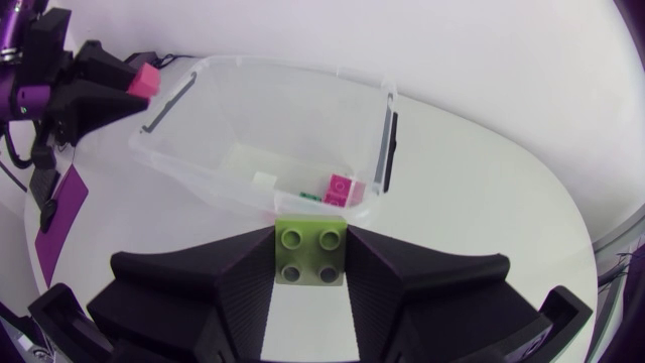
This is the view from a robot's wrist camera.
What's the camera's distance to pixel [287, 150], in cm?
Looks like 39.4 cm.
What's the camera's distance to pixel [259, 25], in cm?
Looks like 49.8 cm.
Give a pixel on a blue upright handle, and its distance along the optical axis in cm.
I can't spot any blue upright handle.
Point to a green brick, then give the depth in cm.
[311, 251], 9.9 cm
